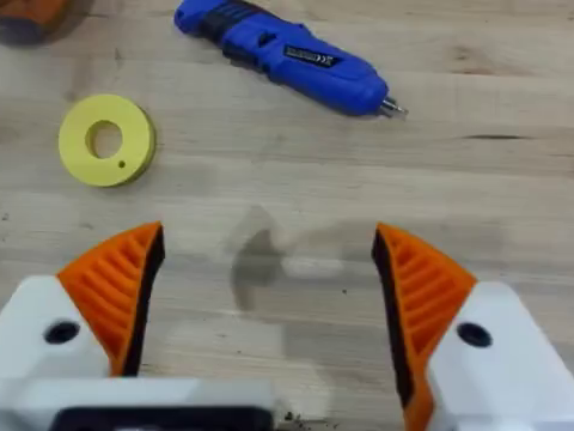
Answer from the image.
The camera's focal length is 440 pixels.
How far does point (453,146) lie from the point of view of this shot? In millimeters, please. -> 411 mm from the camera.
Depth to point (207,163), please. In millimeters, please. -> Around 411 mm.
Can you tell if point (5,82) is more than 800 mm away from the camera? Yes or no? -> no
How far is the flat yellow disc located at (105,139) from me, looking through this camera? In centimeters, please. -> Looks like 41.1 cm.
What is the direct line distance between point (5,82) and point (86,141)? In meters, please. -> ~0.114 m
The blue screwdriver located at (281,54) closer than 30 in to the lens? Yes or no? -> yes
